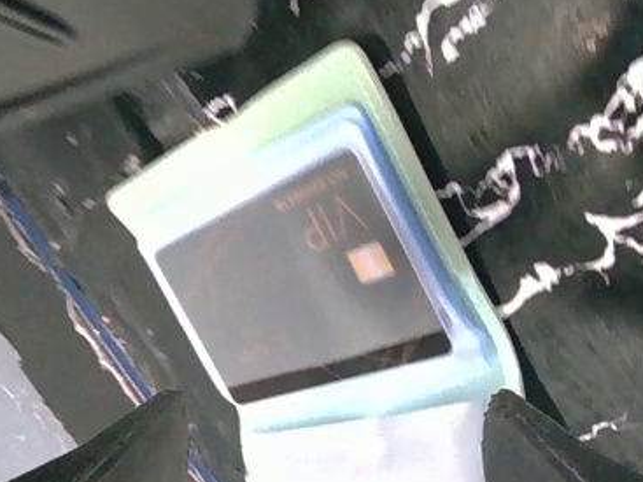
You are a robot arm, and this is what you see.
measured depth of the spot at pixel [268, 134] (millimeters): 194
the spot at pixel [296, 174] depth value (millimeters): 188
the spot at pixel [174, 425] distance to camera (millimeters): 132
distance between the spot at pixel [114, 228] and the spot at pixel [268, 134] (millimeters): 80
measured depth of the spot at pixel [633, 226] (millimeters): 158
distance from camera to the spot at pixel [167, 63] (millimeters): 139
the spot at pixel [114, 228] depth (millimeters): 249
the spot at pixel [526, 142] to the spot at pixel [296, 174] straight line (millimeters): 55
